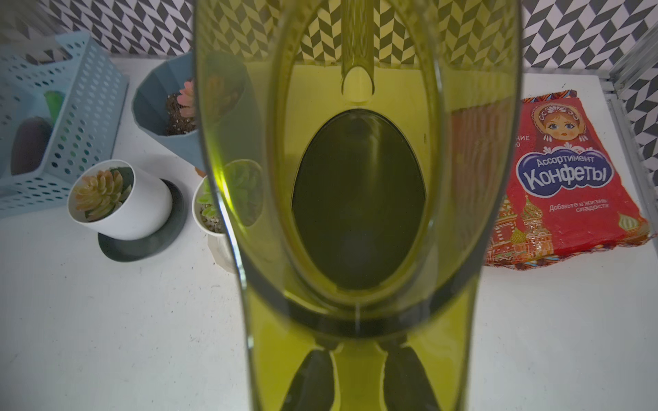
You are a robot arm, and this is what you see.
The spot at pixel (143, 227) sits 34 centimetres from the camera.
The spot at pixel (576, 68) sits 44 centimetres from the camera.
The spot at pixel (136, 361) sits 30 centimetres from the camera.
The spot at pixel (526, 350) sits 28 centimetres from the camera.
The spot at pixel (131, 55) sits 54 centimetres from the camera.
